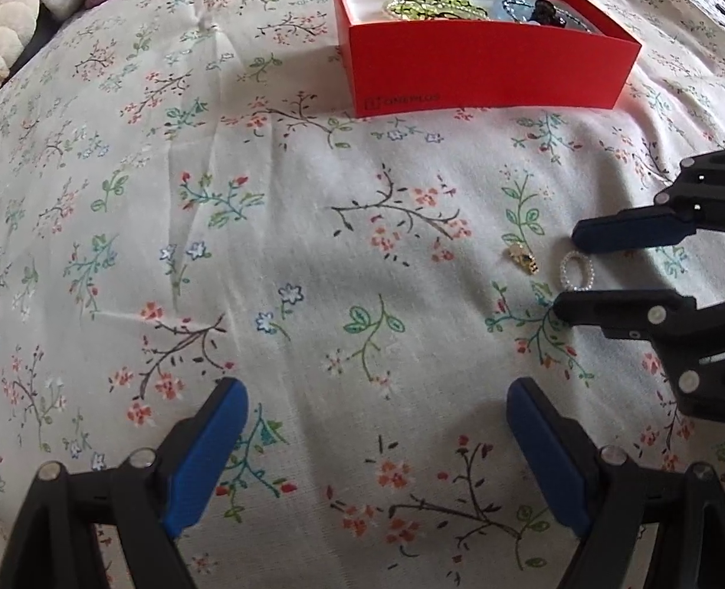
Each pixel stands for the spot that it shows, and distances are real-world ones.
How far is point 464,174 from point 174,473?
0.515 feet

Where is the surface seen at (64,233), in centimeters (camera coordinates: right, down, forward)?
(-18.0, -3.5, 16.2)

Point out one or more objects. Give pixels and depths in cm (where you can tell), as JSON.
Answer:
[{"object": "floral sheet", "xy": [212, 269], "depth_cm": 14.2}, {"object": "earring", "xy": [522, 259], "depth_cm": 14.0}, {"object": "red box", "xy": [484, 69], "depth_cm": 15.5}, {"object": "ring", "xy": [576, 270]}]

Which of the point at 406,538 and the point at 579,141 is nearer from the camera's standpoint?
the point at 406,538

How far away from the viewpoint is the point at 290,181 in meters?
0.16

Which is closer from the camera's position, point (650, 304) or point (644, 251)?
point (650, 304)

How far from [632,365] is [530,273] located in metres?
0.06

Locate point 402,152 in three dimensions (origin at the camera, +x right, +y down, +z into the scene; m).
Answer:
(0.018, -0.067, 0.162)

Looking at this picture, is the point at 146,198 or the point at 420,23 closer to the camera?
the point at 420,23

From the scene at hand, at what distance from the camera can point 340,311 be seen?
13.5 cm

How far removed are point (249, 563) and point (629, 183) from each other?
238 millimetres

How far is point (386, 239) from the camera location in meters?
0.14

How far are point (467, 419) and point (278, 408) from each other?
0.07 meters

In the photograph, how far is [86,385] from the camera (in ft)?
0.41

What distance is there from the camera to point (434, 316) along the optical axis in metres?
0.13

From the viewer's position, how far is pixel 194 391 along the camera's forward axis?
124 mm

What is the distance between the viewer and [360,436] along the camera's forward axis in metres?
0.12

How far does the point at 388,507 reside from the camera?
10.2 centimetres
